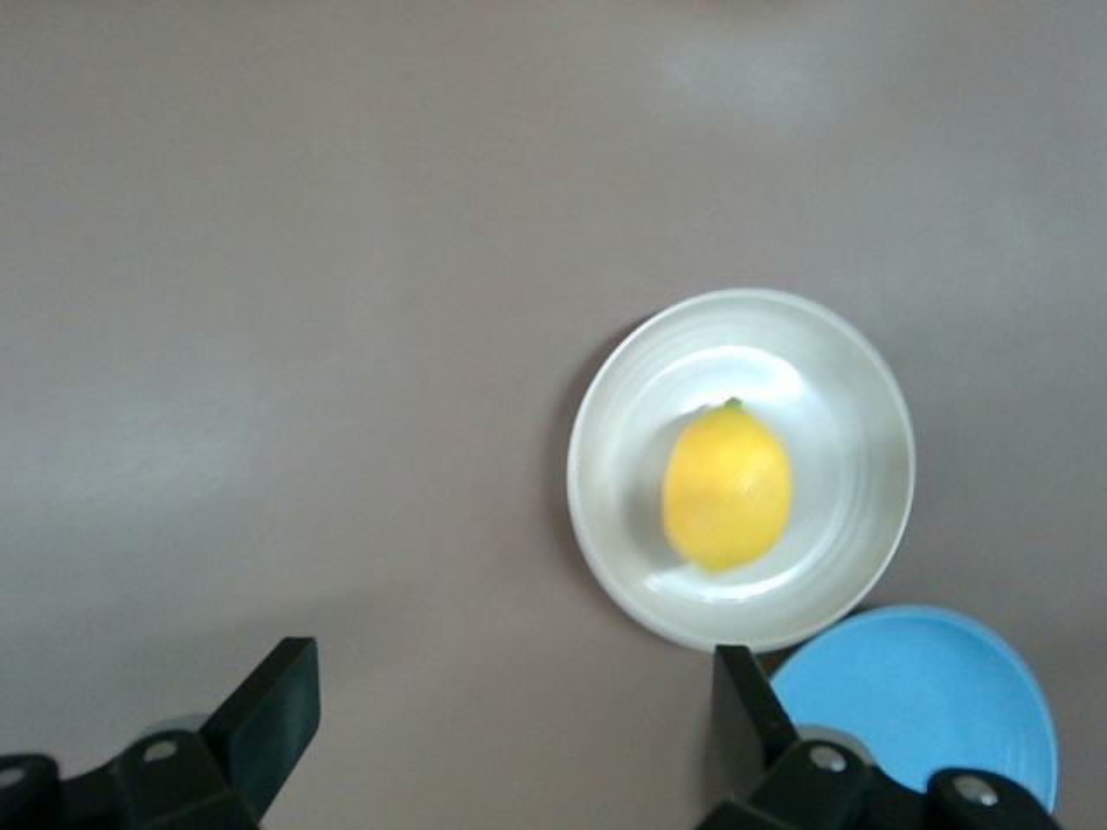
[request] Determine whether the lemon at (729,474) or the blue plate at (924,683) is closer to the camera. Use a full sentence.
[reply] In the depth comparison of the lemon at (729,474) and the blue plate at (924,683), the closer one is the lemon.
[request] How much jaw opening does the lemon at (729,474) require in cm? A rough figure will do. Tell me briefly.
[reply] Measured across, the lemon at (729,474) comes to 7 centimetres.
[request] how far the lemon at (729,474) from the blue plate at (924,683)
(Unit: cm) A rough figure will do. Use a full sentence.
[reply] The actual distance between the lemon at (729,474) and the blue plate at (924,683) is close to 20 centimetres.
